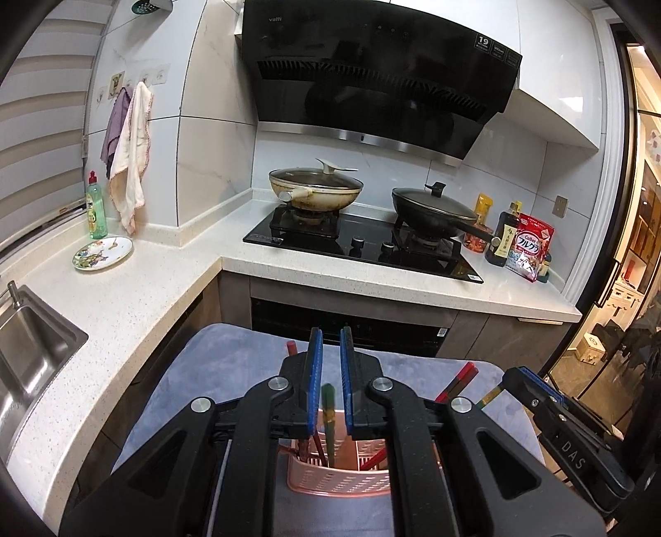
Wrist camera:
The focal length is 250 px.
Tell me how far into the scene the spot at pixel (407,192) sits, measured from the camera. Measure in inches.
31.8 in.
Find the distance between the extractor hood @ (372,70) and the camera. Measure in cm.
60.5 cm.
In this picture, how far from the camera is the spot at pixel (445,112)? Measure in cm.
75.2 cm.
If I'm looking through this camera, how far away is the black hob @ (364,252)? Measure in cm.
75.8 cm.
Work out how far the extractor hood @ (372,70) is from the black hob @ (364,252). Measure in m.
0.584 m.
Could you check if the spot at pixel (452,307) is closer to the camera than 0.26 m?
No.
